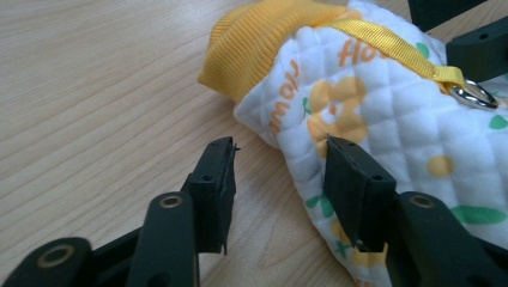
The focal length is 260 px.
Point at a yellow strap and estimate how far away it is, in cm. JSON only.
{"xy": [374, 34], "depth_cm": 9.4}
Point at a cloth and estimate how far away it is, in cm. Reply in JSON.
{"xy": [333, 90], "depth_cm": 9.7}
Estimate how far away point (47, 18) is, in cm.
17.6
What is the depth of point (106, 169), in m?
0.129
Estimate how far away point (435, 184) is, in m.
0.084
